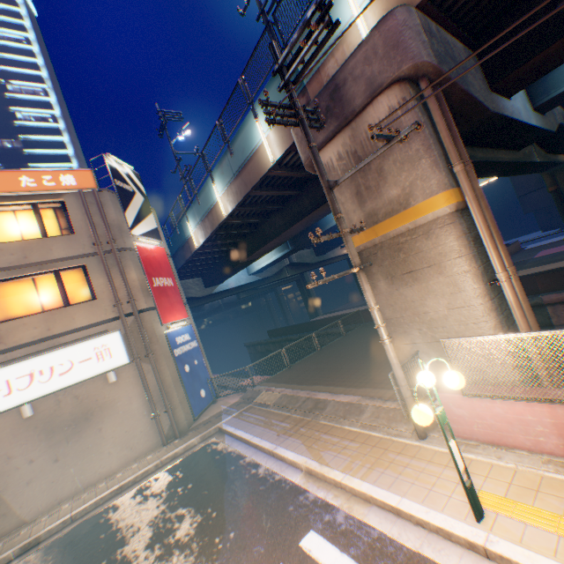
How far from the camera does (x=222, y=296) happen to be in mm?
31766

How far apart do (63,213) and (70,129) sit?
37.4m

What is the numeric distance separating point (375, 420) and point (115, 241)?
12.7 metres

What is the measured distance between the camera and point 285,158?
39.8ft

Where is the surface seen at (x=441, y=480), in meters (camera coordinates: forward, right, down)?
(5.12, 2.89, 3.61)

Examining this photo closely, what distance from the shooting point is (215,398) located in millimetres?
15828

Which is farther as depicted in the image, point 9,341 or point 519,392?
point 9,341

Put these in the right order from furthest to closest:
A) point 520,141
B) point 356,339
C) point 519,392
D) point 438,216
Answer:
point 356,339
point 520,141
point 438,216
point 519,392

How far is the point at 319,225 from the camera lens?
2231 centimetres

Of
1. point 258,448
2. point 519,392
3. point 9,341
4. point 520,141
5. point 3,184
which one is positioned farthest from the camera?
point 520,141

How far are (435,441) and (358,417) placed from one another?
2.37 metres

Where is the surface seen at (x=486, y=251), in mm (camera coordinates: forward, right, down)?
(6922, 5008, -746)

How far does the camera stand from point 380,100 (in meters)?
6.89

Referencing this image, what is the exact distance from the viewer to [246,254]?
21.5 m

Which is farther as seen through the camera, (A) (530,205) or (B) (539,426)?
(A) (530,205)

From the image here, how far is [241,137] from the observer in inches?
497

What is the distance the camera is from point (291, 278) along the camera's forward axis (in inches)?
2242

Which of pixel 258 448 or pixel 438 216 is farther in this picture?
pixel 258 448

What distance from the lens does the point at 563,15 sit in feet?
23.2

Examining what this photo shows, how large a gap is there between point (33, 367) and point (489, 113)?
17.0m

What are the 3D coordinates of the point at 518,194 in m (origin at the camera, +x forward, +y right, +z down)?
(37.28, 31.28, -11.59)

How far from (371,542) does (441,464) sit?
1953 millimetres

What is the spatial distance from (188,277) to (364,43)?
2541 cm
